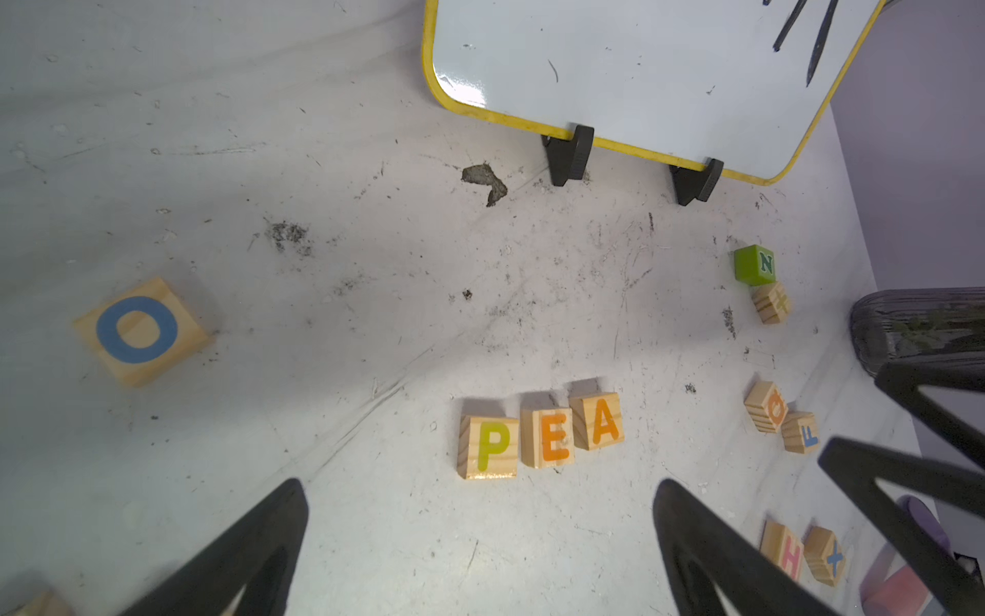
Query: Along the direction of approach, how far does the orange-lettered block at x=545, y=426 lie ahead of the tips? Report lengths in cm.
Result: 9 cm
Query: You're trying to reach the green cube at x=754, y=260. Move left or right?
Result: right
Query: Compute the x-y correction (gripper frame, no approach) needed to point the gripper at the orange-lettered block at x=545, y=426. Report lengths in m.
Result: 0.04 m to the right / 0.06 m down
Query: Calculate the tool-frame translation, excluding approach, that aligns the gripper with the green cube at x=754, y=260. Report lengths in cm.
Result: 25 cm to the right / 2 cm down
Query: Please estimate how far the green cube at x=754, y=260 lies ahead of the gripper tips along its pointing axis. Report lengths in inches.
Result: 9 in
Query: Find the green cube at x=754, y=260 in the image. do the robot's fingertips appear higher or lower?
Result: lower
